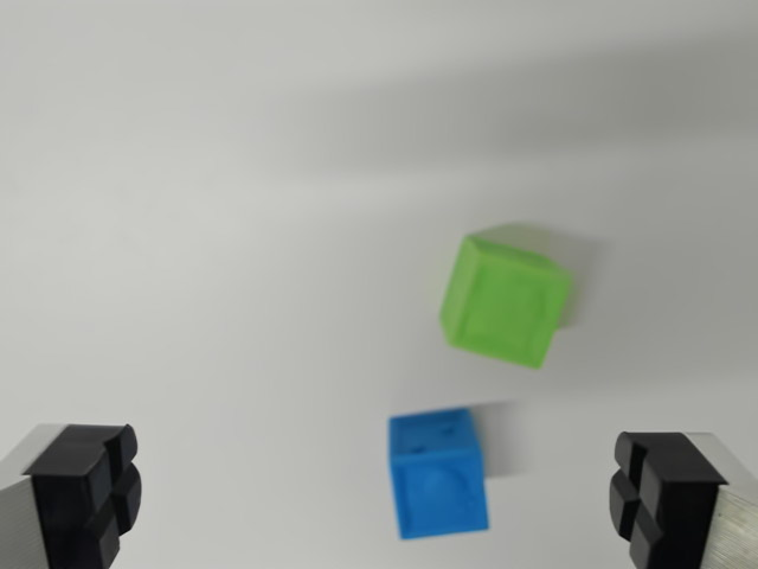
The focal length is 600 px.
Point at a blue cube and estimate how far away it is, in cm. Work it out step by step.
Position in the image: (435, 453)
Edge pixels: (430, 413), (444, 533)
Size in the image = √((444 - 430)² + (533 - 413)²) = 121 px
Real size ≈ 7.2 cm
Distance = focal length · real size / size in the image = 600 · 7.2 / 121 = 35.7 cm
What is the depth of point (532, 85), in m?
0.351
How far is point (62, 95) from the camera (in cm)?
35.2
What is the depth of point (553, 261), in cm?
37.5
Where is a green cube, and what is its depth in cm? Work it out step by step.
Position in the image: (506, 295)
Edge pixels: (449, 286), (559, 319)
Size in the image = √((559 - 449)² + (319 - 286)²) = 115 px
Real size ≈ 6.7 cm
Distance = focal length · real size / size in the image = 600 · 6.7 / 115 = 35.0 cm
